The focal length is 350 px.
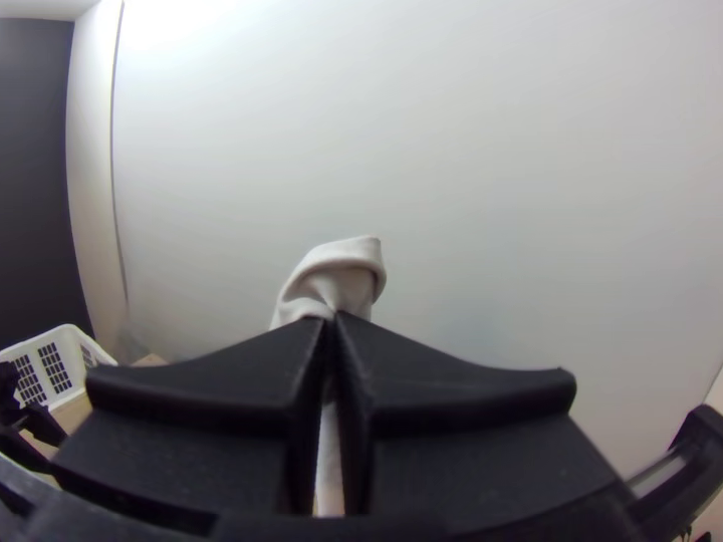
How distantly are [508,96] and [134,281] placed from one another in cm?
127.6

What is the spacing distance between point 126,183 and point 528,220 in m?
1.175

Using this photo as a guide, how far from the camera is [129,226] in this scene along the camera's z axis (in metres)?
0.991

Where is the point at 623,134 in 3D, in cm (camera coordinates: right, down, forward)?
(45.4, -21.0, 42.7)

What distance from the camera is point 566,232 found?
523mm

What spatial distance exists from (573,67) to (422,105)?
0.290m

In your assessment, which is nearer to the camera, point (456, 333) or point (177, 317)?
point (456, 333)

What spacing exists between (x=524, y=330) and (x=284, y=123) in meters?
0.637

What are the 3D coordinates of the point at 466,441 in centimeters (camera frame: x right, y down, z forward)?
(1.4, 2.3, 4.0)

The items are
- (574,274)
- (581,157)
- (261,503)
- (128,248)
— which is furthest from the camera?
(128,248)

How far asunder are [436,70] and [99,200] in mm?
1286

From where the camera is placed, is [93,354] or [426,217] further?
[93,354]

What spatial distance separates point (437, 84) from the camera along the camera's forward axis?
526mm

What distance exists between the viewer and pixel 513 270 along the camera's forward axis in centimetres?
58.0

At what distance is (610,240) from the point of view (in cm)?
49.3

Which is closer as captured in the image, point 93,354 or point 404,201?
point 404,201

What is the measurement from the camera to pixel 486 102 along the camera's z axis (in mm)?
506

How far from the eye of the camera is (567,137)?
47.2 cm

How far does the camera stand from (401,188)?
0.614 meters

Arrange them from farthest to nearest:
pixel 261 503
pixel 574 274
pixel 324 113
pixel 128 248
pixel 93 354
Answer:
pixel 128 248 > pixel 93 354 > pixel 324 113 > pixel 574 274 > pixel 261 503

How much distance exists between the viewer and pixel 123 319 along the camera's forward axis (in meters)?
1.200

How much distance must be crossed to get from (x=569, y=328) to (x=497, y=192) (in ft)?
0.979

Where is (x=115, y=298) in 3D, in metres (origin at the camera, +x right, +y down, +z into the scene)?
(-1.022, 0.148, 1.184)
